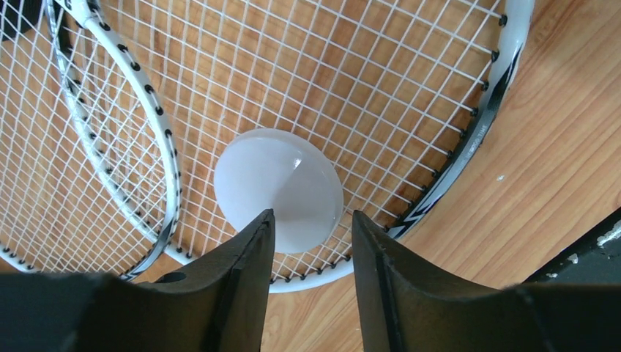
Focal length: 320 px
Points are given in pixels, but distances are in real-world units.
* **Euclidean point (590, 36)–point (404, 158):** 7.1 cm
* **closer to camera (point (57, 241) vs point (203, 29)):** point (203, 29)
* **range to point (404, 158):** 13.5 cm
